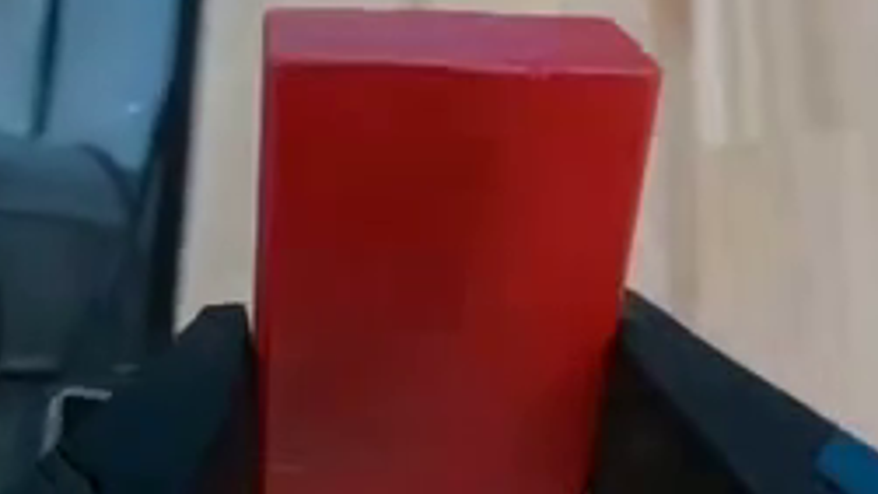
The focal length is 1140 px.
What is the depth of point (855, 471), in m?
0.071
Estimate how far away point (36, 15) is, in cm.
228.9
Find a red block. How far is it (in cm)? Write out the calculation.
Location: (456, 120)
Edges: (258, 333), (607, 347)
Apparent size = √((607 − 258)² + (347 − 333)²) = 349 px
Physical size ≈ 2.8 cm
Distance = focal length × physical size / apparent size = 1140 × 2.8 / 349 = 9.1 cm
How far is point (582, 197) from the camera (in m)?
0.086
